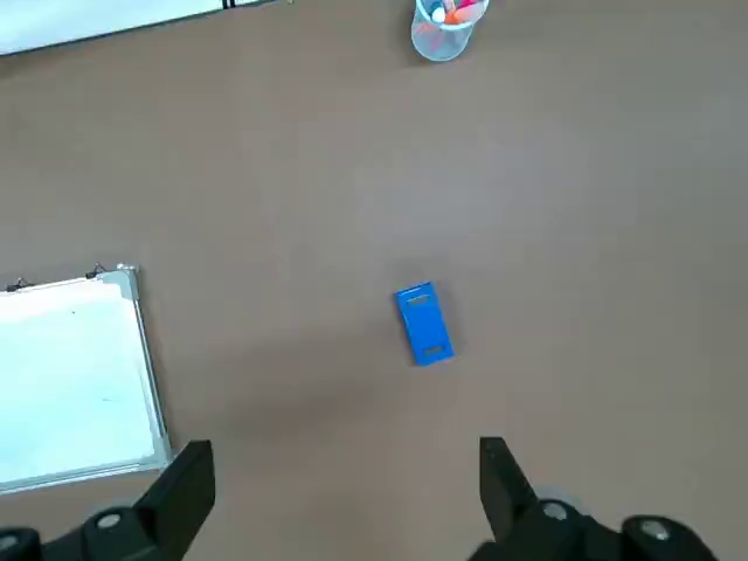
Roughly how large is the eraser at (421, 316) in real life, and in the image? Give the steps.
True size ≈ 11.0 cm
Edge pixels: (412, 287), (436, 362)
Apparent size = √((436 − 412)² + (362 − 287)²) = 79 px
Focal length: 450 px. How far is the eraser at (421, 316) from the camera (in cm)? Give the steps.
Depth = focal length × true size ÷ apparent size = 450 × 11.0 ÷ 79 = 62.7 cm
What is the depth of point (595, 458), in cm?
66.0
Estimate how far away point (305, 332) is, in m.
0.657
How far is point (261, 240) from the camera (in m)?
0.651
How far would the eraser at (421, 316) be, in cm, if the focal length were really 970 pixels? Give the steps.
Depth = focal length × true size ÷ apparent size = 970 × 11.0 ÷ 79 = 135.1 cm
